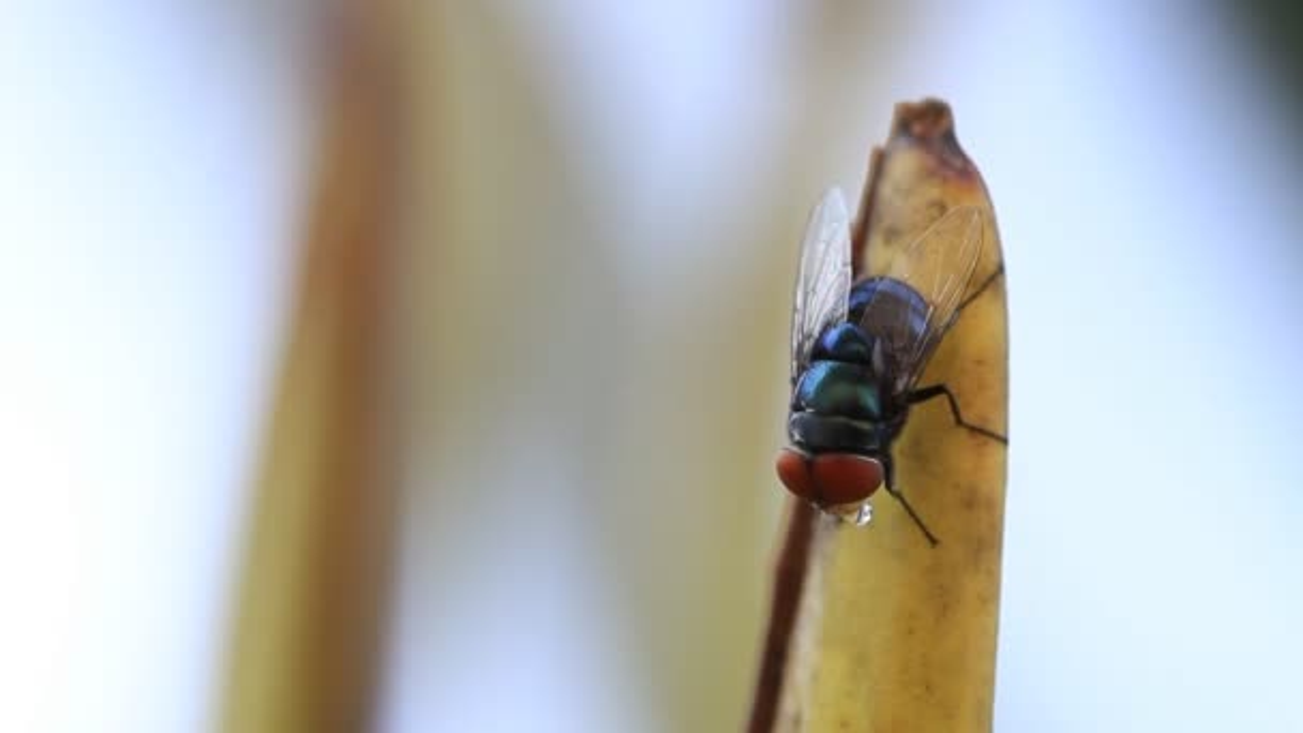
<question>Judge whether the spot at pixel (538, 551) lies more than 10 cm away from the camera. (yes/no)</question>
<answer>no</answer>
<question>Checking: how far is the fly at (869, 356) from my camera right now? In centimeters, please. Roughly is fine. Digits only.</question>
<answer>6</answer>
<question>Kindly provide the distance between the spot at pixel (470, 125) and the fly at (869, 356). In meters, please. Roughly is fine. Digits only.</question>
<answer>0.02</answer>
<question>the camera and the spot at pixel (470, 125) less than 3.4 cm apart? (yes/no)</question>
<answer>no</answer>
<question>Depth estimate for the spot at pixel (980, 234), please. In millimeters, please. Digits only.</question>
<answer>47</answer>
